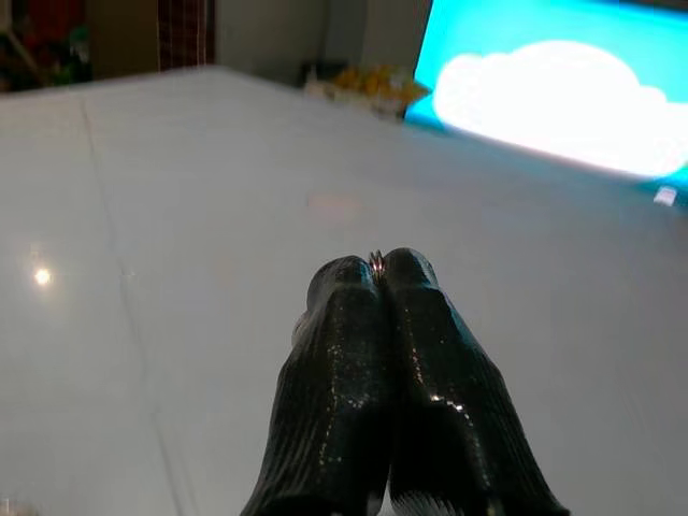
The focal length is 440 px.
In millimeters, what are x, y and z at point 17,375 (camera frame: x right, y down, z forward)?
(-134, 52, 178)

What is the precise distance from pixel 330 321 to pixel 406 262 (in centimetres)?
2.6

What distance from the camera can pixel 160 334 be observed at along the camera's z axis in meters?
0.211

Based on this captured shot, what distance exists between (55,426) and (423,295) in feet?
0.529

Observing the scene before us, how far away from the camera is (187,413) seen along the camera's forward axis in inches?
6.89

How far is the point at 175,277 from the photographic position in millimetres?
252

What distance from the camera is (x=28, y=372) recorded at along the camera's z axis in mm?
181

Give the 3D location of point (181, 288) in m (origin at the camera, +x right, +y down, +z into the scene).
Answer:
(-0.091, 0.022, 0.244)

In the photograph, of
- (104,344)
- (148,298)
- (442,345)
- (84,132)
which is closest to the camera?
(442,345)

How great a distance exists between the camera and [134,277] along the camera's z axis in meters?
0.247

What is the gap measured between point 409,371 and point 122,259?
24.5 cm

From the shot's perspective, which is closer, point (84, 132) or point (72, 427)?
point (72, 427)

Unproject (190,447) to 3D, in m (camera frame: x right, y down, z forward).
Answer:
(-0.057, 0.074, 0.162)

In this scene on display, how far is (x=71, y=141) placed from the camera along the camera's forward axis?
41.0 cm

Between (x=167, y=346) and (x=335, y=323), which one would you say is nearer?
(x=335, y=323)

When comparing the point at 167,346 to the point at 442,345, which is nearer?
the point at 442,345

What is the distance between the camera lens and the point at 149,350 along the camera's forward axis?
201 millimetres

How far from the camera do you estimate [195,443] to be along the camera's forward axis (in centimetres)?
16.4

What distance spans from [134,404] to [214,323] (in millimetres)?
58

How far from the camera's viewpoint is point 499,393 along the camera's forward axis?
6.1 cm

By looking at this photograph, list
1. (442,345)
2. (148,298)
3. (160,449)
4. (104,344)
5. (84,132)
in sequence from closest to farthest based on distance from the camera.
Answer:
(442,345), (160,449), (104,344), (148,298), (84,132)

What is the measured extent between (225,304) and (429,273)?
6.81 inches

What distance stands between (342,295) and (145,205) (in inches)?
11.56
